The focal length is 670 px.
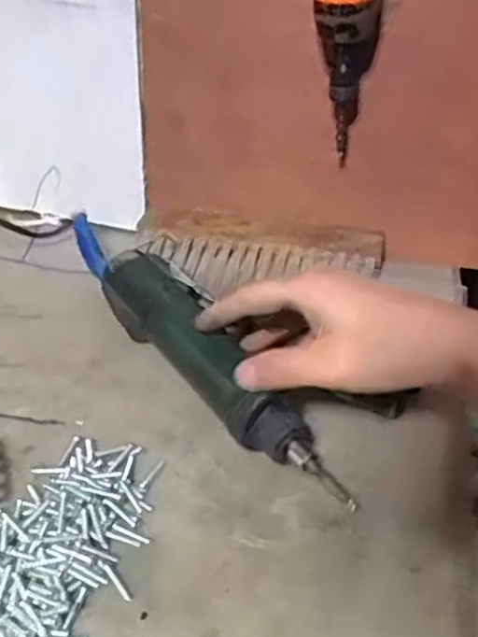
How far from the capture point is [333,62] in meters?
0.461

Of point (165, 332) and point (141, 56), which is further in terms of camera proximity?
point (141, 56)

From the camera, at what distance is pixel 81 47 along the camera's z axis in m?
0.507

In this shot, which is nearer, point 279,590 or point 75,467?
point 279,590

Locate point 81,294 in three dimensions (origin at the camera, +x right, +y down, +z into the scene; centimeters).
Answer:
(-12.2, -1.8, 51.8)

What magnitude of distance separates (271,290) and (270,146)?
0.210 metres

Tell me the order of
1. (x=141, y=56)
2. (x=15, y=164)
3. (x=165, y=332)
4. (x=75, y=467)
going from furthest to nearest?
(x=15, y=164) → (x=141, y=56) → (x=165, y=332) → (x=75, y=467)

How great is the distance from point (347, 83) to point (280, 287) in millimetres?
185

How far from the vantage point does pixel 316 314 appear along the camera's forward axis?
34.9cm

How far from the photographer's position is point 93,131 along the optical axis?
556 mm

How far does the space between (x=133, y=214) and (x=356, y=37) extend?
23.8 cm

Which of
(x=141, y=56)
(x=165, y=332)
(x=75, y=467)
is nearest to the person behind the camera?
(x=75, y=467)

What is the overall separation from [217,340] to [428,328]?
0.443 feet

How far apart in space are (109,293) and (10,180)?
19.0 cm

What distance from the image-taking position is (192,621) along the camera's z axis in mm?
312

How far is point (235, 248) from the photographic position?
1.761 ft

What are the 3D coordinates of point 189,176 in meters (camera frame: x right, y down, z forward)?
(-0.041, -0.116, 0.563)

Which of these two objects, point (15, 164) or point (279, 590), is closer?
point (279, 590)

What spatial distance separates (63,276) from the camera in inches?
21.44

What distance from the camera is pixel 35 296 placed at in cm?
51.4

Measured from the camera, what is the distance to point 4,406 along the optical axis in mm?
420

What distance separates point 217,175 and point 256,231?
2.22 inches

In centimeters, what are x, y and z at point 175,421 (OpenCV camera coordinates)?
(-3.9, 6.4, 41.3)
